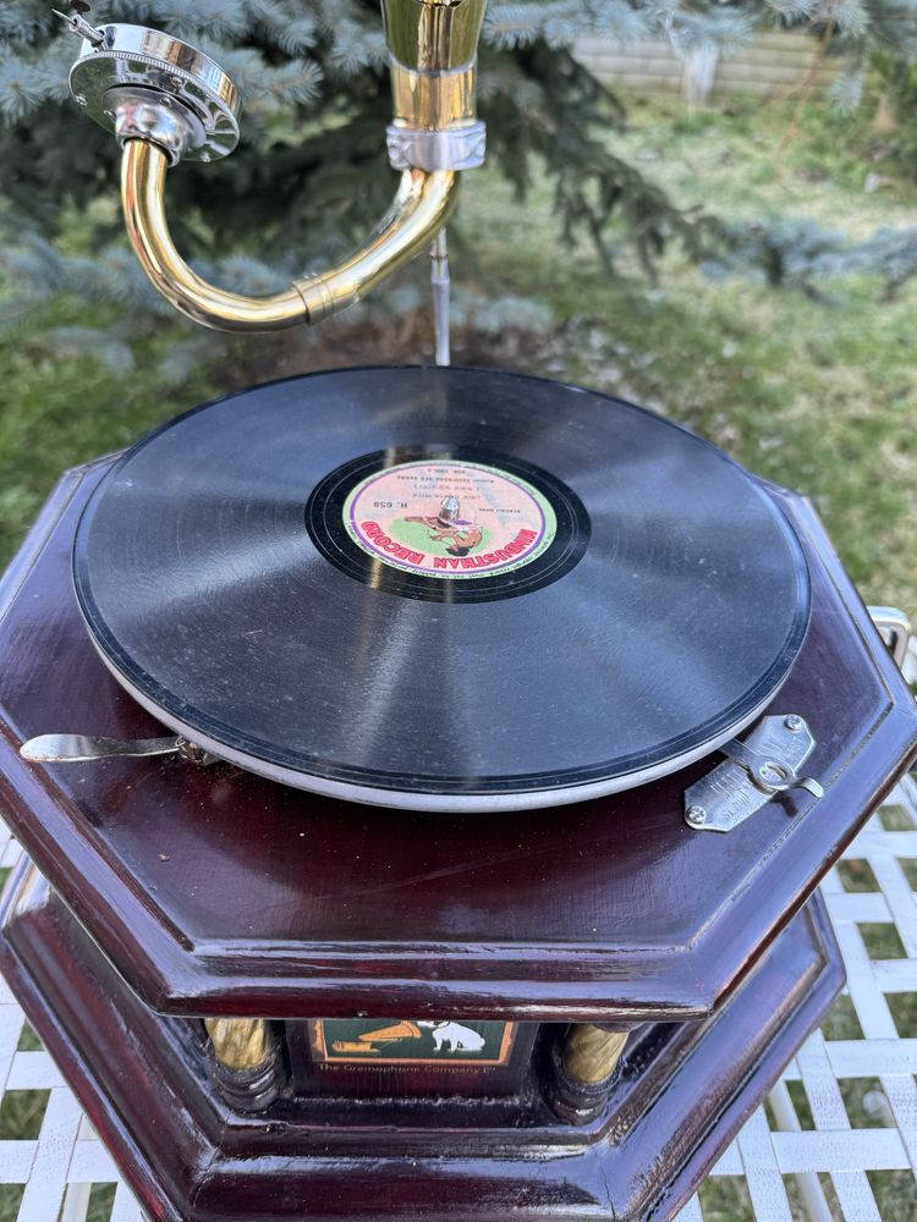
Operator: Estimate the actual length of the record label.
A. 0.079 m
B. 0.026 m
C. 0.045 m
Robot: A.
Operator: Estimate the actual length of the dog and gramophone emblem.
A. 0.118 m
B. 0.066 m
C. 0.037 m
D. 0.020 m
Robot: B.
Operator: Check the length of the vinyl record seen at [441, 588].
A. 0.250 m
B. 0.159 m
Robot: A.
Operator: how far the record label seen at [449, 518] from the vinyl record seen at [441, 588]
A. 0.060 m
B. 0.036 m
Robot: B.
